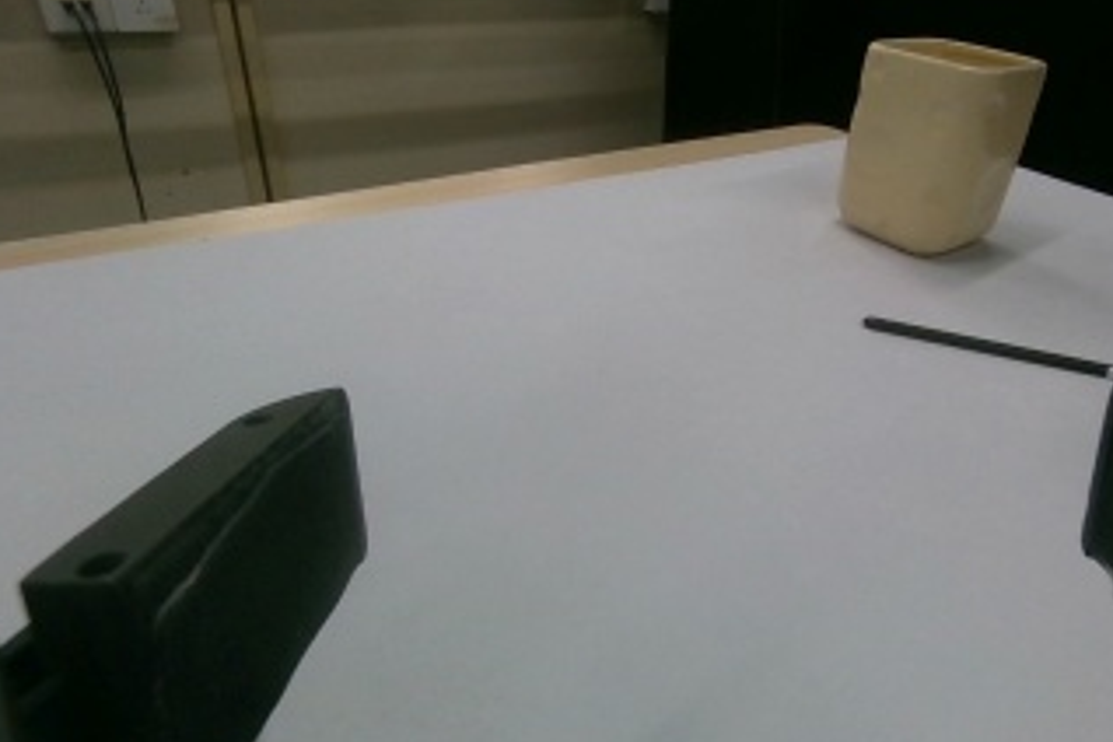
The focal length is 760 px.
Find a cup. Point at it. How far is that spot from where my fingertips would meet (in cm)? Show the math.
Where the fingertips would meet: at (713, 414), depth ≈ 11.4 cm
Cup: at (950, 92), depth ≈ 40.6 cm
Forward = object depth − fingertip depth = 40.6 − 11.4 = 29.2 cm
Right of the fingertips ≈ 15.2 cm
Down from the fingertips ≈ -15.4 cm
Total distance = √(forward² + right² + down²) = √(29.2² + 15.2² + (-15.4)²) = 36.3 cm
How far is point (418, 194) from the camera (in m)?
0.538
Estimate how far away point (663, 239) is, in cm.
44.8
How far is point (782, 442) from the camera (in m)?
0.292
